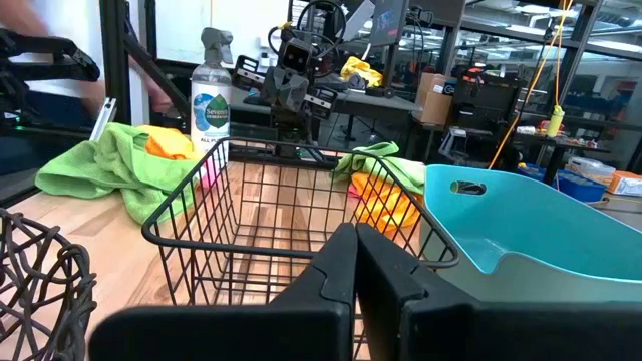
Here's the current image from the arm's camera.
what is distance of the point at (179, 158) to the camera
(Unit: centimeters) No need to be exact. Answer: 56
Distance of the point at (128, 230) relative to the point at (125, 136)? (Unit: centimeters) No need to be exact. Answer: 16
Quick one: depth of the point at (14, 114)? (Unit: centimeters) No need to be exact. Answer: 70
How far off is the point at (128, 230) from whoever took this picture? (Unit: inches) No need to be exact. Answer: 16
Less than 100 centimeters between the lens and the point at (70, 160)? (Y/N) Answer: Y
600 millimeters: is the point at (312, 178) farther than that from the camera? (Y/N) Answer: Y
